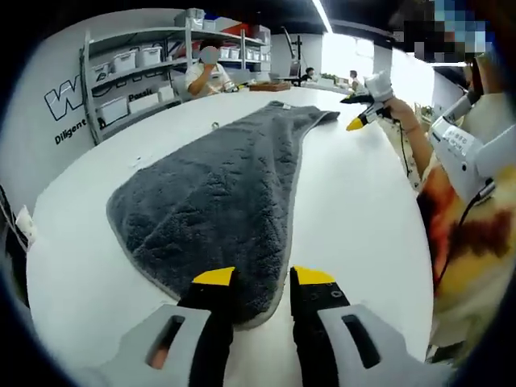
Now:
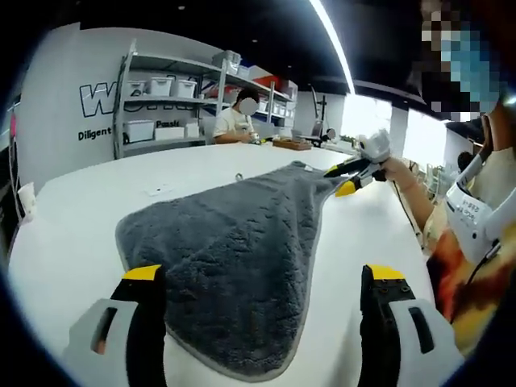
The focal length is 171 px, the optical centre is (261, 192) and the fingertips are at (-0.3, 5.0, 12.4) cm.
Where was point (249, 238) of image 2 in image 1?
[226, 181]
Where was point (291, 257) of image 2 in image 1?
[268, 192]
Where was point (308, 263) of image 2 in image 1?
[288, 197]
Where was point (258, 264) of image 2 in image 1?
[237, 205]
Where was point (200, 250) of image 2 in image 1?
[179, 202]
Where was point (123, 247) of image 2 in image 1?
[115, 221]
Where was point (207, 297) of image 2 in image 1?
[191, 247]
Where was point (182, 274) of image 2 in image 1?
[166, 229]
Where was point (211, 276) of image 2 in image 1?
[193, 225]
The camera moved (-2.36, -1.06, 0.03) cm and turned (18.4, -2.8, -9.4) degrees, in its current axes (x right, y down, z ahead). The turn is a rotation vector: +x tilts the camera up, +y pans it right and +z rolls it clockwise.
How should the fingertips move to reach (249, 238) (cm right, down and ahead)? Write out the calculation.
In image 1: (226, 181)
Lens distortion: small
With the camera's turn undone = (226, 181) rotated by (-18.4, 2.8, 9.4) degrees = (232, 231)
Shift in x = 232 - 249 = -17 px
Pixels from centre = 232 - 261 = -29 px
Depth = (focal length · move right - pixels from centre · move ahead) / shift = (171 · (-2.36) - (-29) · 0.03) / (-17) = (-403.56 - (-0.87)) / (-17) = -402.69 / (-17) = 23.7 cm
Right of the camera = (x - centre x) · depth / focal length = (249 - 261) · 23.7 / 171 = -1.7 cm
Down from the camera = (y - centre y) · depth / focal length = (238 - 192) · 23.7 / 171 = 6.4 cm
Offset = (right, down, depth) - fingertips = (-1.7, 6.4, 23.7) - (-0.3, 5.0, 12.4) = (-1.4, 1.4, 11.3) cm
Between the fingers? no
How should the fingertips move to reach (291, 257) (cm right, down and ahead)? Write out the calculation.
In image 1: (268, 192)
Lens distortion: too large to triangulate
Depth ≈ 20.6 cm
Right of the camera ≈ 3.9 cm
Down from the camera ≈ 8.3 cm
Offset = (right, down, depth) - fingertips = (3.9, 8.3, 20.6) - (-0.3, 5.0, 12.4) = (4.2, 3.3, 8.2) cm
Between the fingers? no
